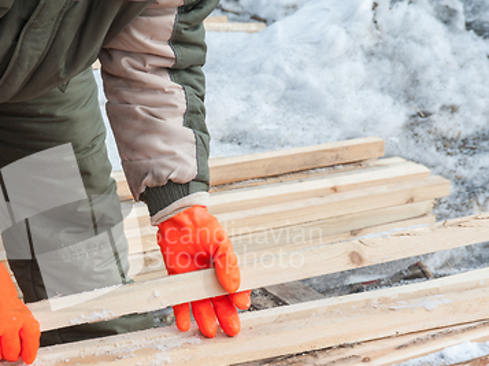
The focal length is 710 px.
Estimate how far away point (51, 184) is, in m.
1.302
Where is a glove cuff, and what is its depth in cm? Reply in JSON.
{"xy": [180, 207], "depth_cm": 108.4}
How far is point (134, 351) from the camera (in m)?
1.021
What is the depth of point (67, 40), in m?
1.017
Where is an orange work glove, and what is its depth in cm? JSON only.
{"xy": [199, 254], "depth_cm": 108.1}
